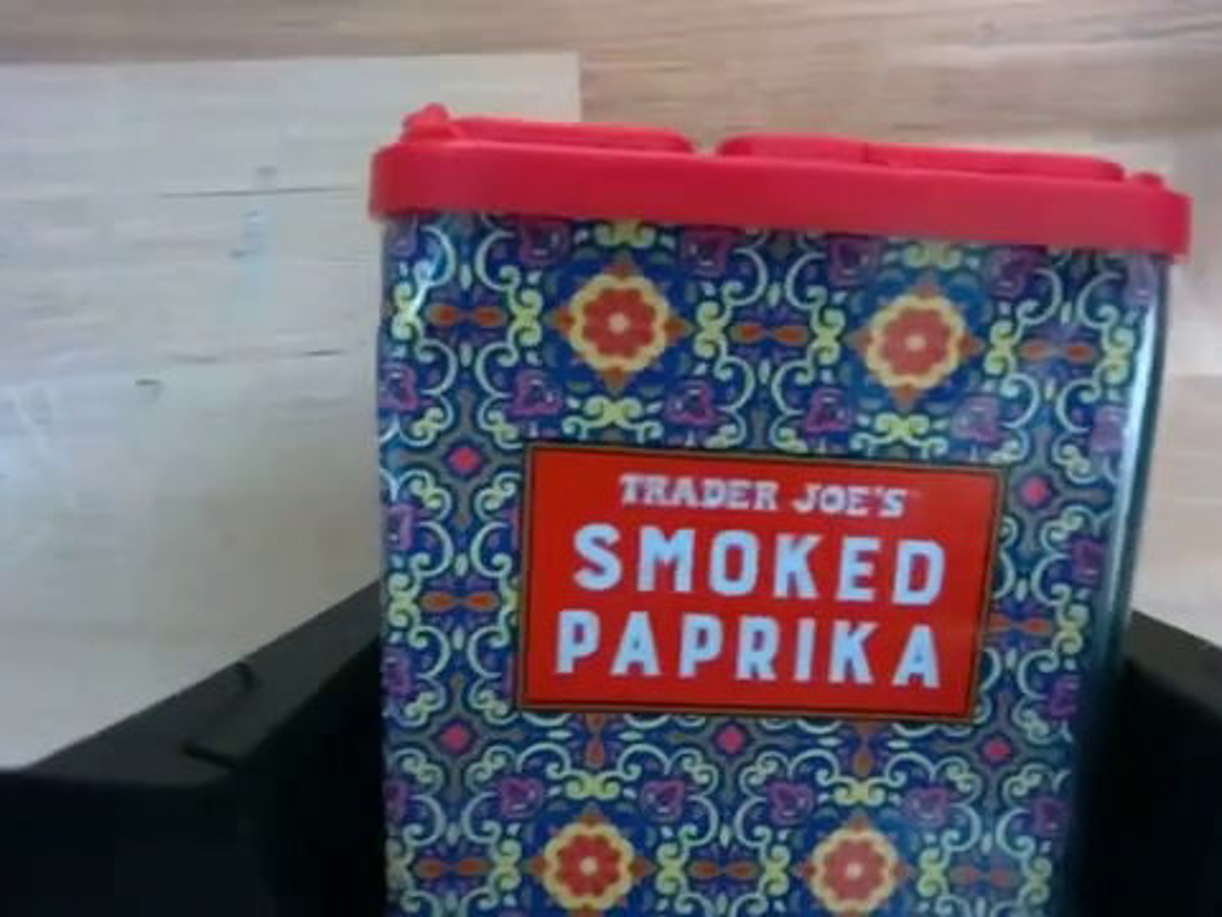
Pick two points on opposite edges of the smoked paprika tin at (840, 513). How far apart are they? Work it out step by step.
Actual size ≈ 5.9 cm
Edge pixels: (386, 511), (1140, 515)
Size in pixels = √((1140 - 386)² + (515 - 511)²) = 754 px
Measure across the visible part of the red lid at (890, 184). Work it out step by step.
Actual size ≈ 5.9 cm
Edge pixels: (375, 158), (1186, 200)
Size in pixels = √((1186 - 375)² + (200 - 158)²) = 812 px
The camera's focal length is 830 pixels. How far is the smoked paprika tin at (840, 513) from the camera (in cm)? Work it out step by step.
Depth = focal length · actual size / size in pixels = 830 · 5.9 / 754 = 6.5 cm
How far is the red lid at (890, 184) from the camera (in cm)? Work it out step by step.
Depth = focal length · actual size / size in pixels = 830 · 5.9 / 812 = 6.0 cm
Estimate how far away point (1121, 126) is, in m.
0.103
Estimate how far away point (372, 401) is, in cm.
10.1
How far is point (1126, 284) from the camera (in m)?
0.062
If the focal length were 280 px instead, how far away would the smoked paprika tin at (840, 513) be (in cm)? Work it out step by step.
Depth = focal length · actual size / size in pixels = 280 · 5.9 / 754 = 2.2 cm
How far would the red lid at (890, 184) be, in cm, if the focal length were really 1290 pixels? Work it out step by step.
Depth = focal length · actual size / size in pixels = 1290 · 5.9 / 812 = 9.4 cm
